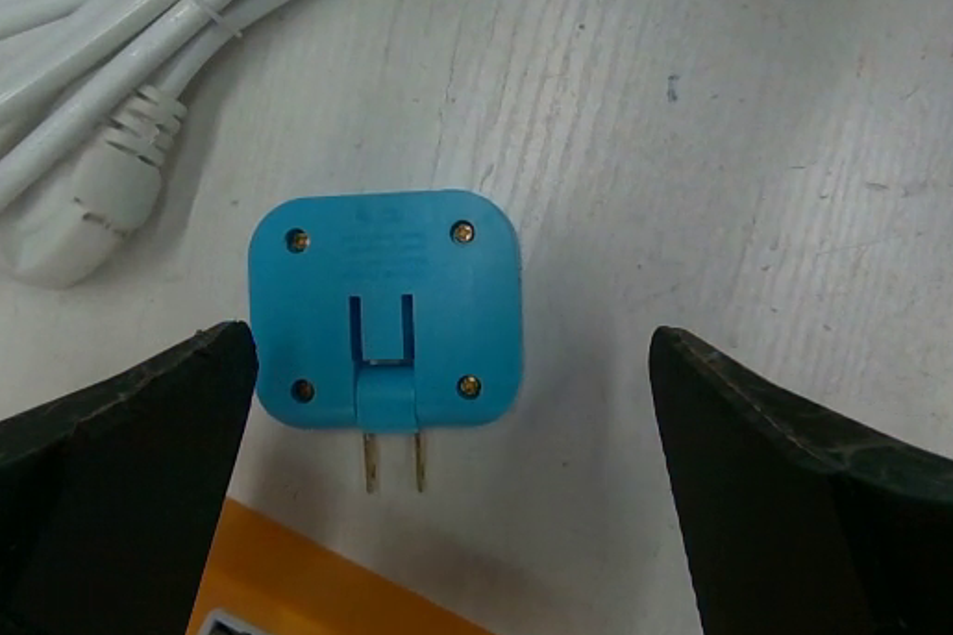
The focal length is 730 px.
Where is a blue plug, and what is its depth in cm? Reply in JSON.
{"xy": [383, 293], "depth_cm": 17.1}
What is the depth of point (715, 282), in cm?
17.9
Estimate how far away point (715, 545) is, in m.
0.109
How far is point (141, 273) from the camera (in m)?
0.194
